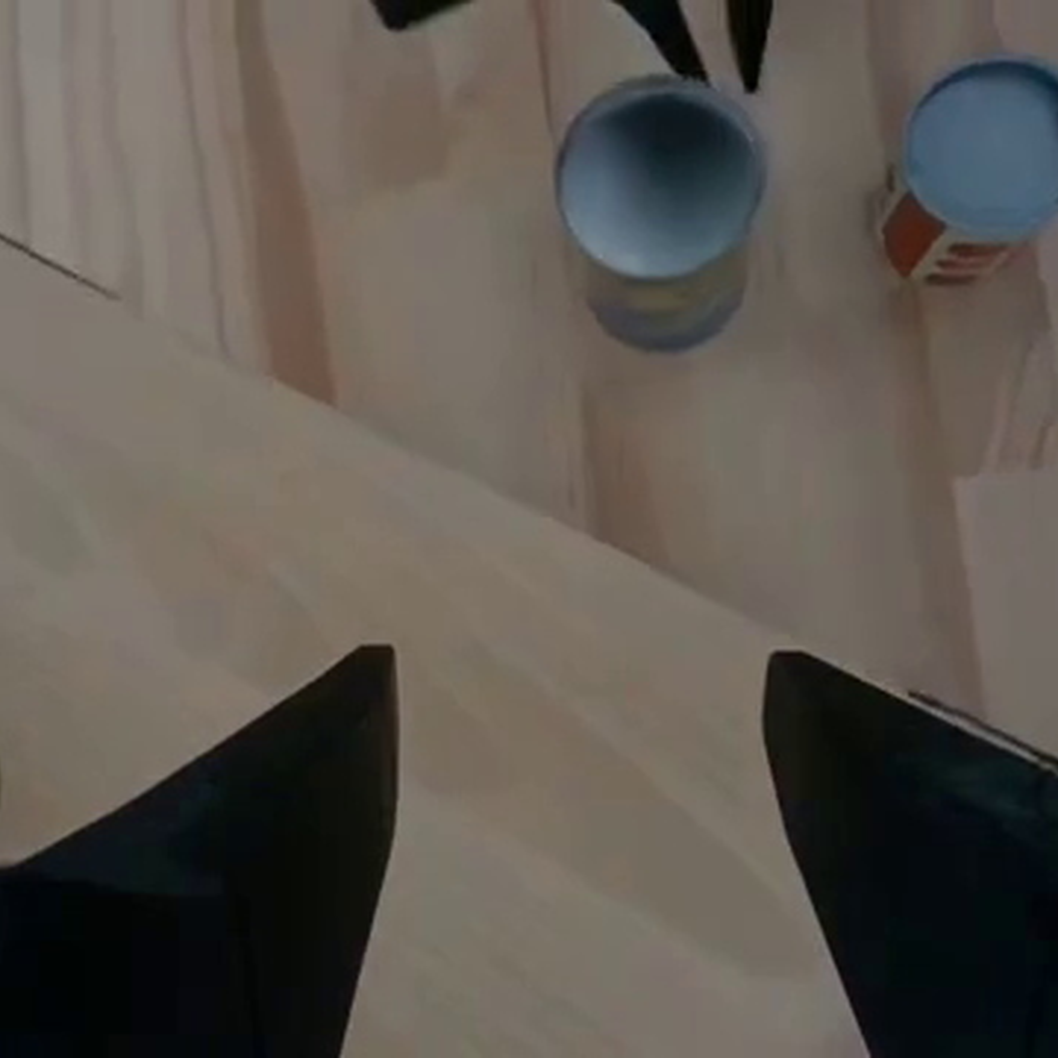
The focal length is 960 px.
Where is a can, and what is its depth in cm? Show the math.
Location: (662, 171)
Endpoints: (562, 214), (756, 214)
Span in pixels = 756 - 562 = 194 px
Real span ≈ 6.1 cm
Depth = focal length * real span / span in pixels = 960 * 6.1 / 194 = 30.2 cm
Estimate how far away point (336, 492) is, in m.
0.266
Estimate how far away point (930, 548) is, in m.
0.375
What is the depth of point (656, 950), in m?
0.243
